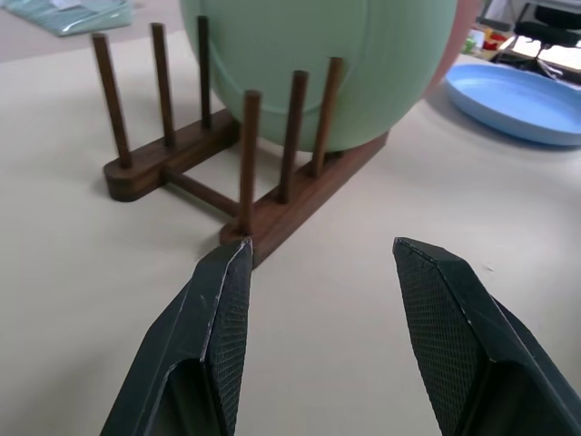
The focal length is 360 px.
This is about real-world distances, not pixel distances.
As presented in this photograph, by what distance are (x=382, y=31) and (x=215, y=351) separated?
19.2 centimetres

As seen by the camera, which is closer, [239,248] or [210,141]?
[239,248]

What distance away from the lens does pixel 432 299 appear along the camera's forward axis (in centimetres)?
7.8

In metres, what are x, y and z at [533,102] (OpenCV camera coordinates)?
(0.331, -0.160, 0.481)

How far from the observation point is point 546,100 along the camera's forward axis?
18.90 inches

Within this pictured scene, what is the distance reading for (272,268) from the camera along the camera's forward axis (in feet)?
0.712

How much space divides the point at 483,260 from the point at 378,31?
0.533 ft

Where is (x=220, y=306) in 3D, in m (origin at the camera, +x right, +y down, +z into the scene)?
(-0.014, 0.017, 0.069)

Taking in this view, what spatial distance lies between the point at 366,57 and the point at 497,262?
0.161 metres

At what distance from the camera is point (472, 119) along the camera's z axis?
41.8cm

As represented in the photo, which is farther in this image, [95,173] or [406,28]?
[95,173]

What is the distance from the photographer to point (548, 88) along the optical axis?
0.486m

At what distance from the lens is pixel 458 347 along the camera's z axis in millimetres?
67

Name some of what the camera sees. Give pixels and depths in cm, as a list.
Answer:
- green plate (309, 64): 22.2 cm
- rack (271, 213): 22.0 cm

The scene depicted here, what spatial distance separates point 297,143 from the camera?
0.681 feet

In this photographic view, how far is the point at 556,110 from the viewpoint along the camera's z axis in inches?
18.31

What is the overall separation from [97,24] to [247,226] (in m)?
0.459
